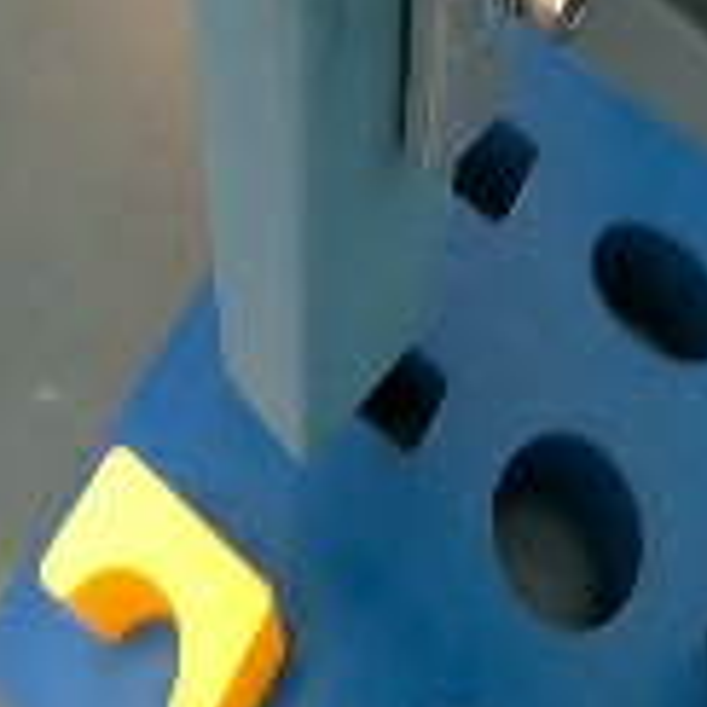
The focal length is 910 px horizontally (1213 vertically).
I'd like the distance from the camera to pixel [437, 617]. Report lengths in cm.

~25.9 centimetres.

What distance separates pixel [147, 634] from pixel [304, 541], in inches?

~1.9 inches.

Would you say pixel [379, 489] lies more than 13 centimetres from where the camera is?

Yes.

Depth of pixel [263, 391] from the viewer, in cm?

~18.4 centimetres.

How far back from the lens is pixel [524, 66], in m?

~0.310 metres.

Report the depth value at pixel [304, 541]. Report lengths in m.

~0.264 metres.

